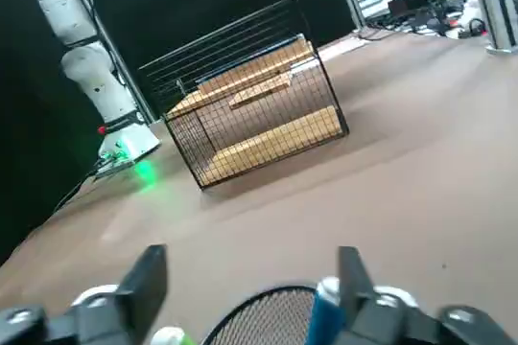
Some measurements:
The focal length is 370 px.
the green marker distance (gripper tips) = 73 mm
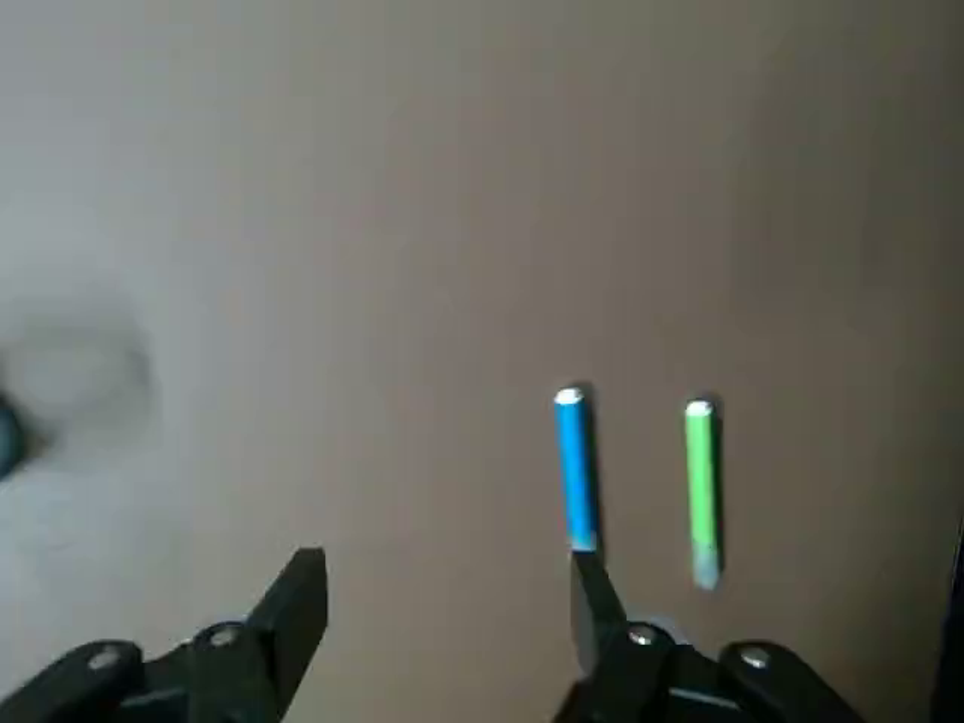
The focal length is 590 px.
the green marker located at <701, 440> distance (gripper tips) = 257 mm
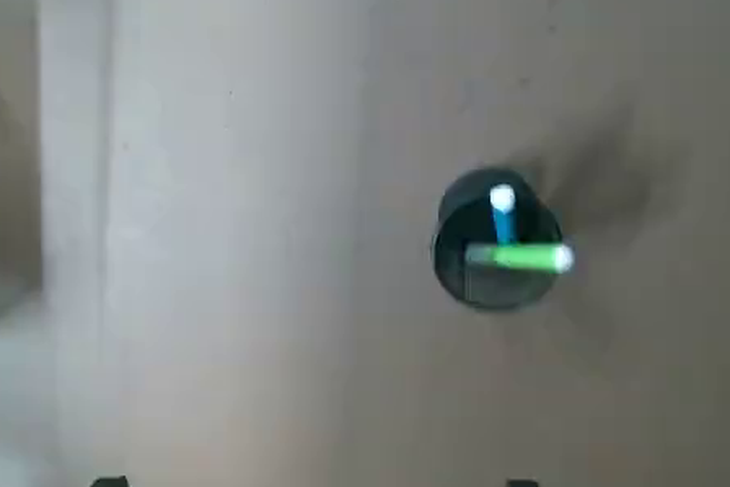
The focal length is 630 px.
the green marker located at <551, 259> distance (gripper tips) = 303 mm
